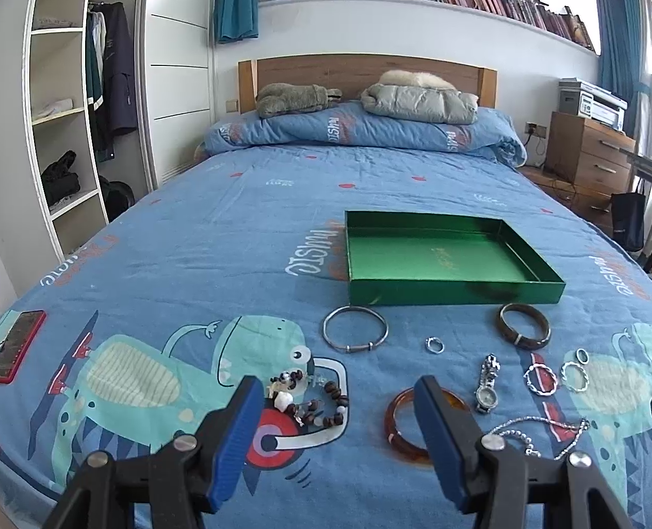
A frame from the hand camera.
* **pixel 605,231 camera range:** 1.454 meters
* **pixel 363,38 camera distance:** 1.557 meters
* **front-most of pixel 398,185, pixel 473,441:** pixel 473,441
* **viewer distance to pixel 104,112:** 1.049 meters
